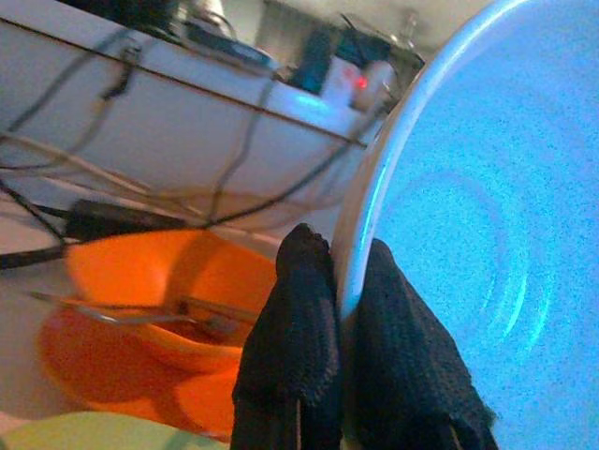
Prompt: I want to know how far the orange plate near column 104, row 370 is from the camera. I need it in cm.
Response: Roughly 25.3 cm.

Prompt: Please compare the point at column 561, row 56 and the orange bowl near column 160, row 281 and say which is nearer to the camera.
Response: The point at column 561, row 56.

Prompt: The point at column 262, row 68 or the point at column 251, row 358: which one is nearer the camera?
Response: The point at column 251, row 358.

Prompt: What's the camera-distance offset of the point at column 294, row 208 beyond the point at column 109, row 397? I need it in cm.
Response: Roughly 30.8 cm.

Prompt: What's the camera depth reading for the point at column 89, row 229? I need it in cm.
Response: Roughly 44.1 cm.

Prompt: Give the depth of the point at column 175, row 45 relative to the camera. I need it in cm.
Response: Roughly 43.6 cm.

